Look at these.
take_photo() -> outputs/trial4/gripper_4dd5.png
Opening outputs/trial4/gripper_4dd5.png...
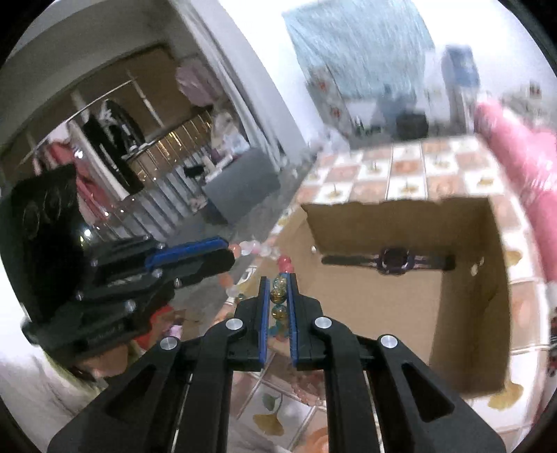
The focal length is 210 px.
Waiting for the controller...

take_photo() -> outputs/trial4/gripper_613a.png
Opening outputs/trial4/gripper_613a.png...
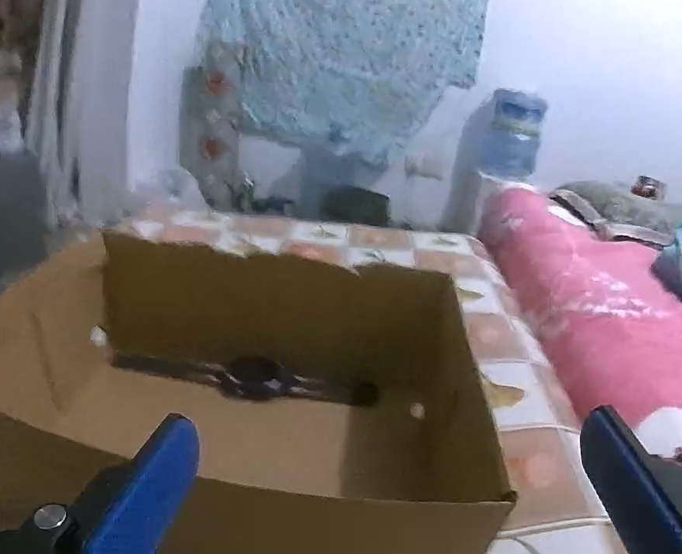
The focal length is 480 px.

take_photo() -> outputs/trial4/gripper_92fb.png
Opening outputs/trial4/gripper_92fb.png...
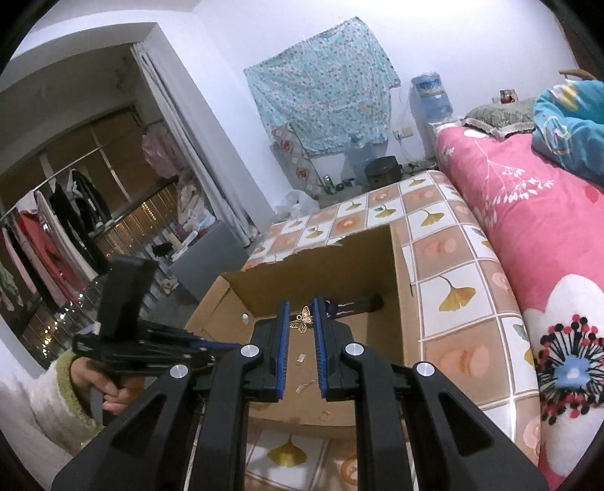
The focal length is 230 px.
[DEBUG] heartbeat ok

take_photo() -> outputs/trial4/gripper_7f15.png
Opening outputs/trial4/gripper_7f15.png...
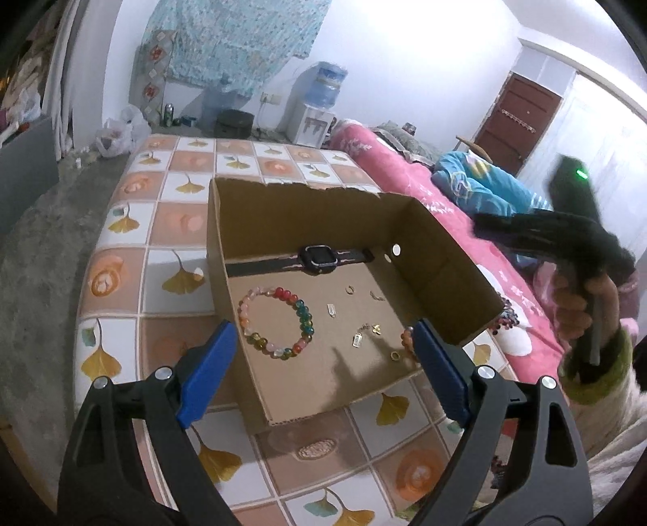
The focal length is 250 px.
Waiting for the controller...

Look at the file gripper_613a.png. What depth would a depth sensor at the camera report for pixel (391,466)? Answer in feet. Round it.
1

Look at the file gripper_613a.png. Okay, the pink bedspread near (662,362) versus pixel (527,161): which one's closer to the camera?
pink bedspread near (662,362)

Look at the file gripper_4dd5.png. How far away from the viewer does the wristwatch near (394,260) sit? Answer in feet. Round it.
1

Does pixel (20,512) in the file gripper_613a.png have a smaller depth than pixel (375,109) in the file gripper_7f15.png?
yes

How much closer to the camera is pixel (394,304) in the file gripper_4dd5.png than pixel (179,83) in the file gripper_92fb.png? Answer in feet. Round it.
4

